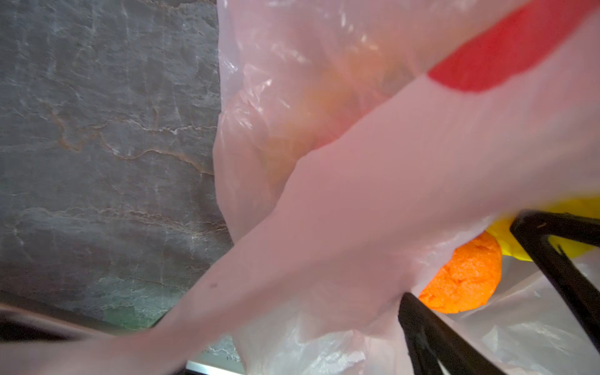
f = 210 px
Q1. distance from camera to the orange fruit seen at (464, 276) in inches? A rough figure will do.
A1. It's 4 inches away.

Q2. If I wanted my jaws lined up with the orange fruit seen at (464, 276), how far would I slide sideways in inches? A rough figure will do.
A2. Close to 4 inches right.

